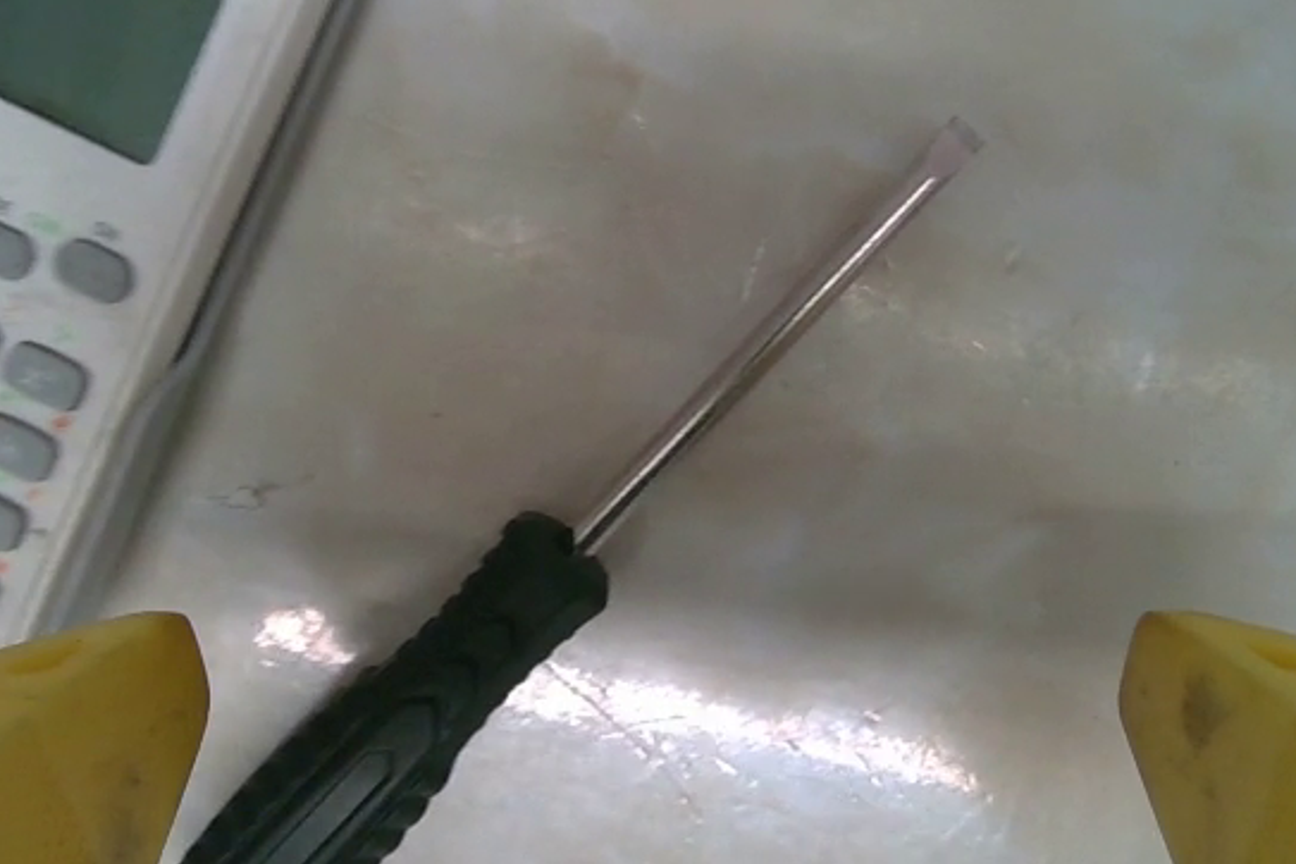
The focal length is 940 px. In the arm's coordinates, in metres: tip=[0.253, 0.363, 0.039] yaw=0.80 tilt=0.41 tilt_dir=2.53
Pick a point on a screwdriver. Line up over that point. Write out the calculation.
Screwdriver: at (409, 690)
Going straight down, the gripper lands at: (678, 565)
Error right in the image ≈ -0.032 m
Error up in the image ≈ -0.013 m
Image right, in the arm's axes = (cos(yaw), sin(yaw)) = (cos(0.80), sin(0.80)) = (0.697, 0.717)
Image up, in the arm's axes = (-sin(yaw), cos(yaw)) = (-0.717, 0.697)
Move = error right × image right + error up × image up = -0.032 × (0.697, 0.717) + (-0.013) × (-0.717, 0.697) = (-0.013, -0.032) m
New position = tip + move = (0.253, 0.363) + (-0.013, -0.032) = (0.240, 0.331) m
Length of the move = √((-0.013)² + (-0.032)²) = 0.035 m
Lined up before the move (within 0.02 m)? 0.035 ≥ 0.02, so no
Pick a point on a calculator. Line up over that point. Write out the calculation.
Calculator: at (63, 201)
Going straight down, the gripper lands at: (678, 565)
Error right in the image ≈ -0.071 m
Error up in the image ≈ 0.047 m
Image right, in the arm's axes = (cos(yaw), sin(yaw)) = (cos(0.80), sin(0.80)) = (0.697, 0.717)
Image up, in the arm's axes = (-sin(yaw), cos(yaw)) = (-0.717, 0.697)
Move = error right × image right + error up × image up = -0.071 × (0.697, 0.717) + 0.047 × (-0.717, 0.697) = (-0.083, -0.018) m
New position = tip + move = (0.253, 0.363) + (-0.083, -0.018) = (0.170, 0.345) m
Length of the move = √((-0.083)² + (-0.018)²) = 0.085 m
Lined up before the move (within 0.02 m)? 0.085 ≥ 0.02, so no
